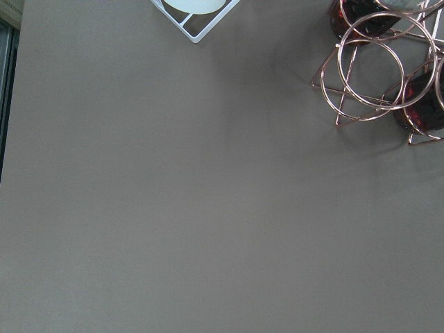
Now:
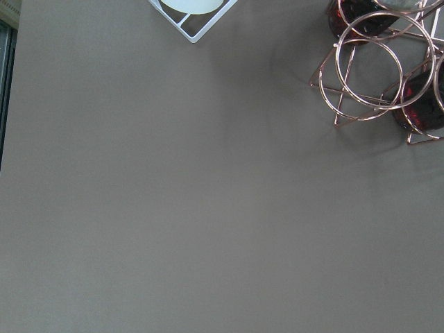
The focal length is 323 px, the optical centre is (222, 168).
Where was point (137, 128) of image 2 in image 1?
[138, 128]
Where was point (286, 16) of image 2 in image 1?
[288, 17]
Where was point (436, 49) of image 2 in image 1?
[438, 50]
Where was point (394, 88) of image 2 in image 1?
[396, 88]
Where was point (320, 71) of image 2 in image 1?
[322, 71]
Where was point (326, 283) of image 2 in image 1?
[327, 283]
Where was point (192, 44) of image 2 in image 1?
[194, 44]
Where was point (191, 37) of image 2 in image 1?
[193, 37]
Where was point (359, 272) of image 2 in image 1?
[360, 272]
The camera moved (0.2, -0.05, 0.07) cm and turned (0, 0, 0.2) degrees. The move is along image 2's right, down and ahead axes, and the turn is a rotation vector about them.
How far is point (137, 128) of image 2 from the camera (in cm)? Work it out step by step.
Match in image 1: (138, 128)
Lens distortion: small
Corrected for the turn = (138, 128) rotated by (0, 0, -0.2) degrees = (138, 128)
Disparity in x = 138 - 137 = 1 px, too small to triangulate
Depth: about 41.4 cm
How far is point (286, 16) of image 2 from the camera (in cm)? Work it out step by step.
Match in image 1: (288, 17)
Lens distortion: small
Corrected for the turn = (288, 17) rotated by (0, 0, -0.2) degrees = (287, 17)
Disparity in x = 287 - 286 = 1 px, too small to triangulate
Depth: about 40.8 cm
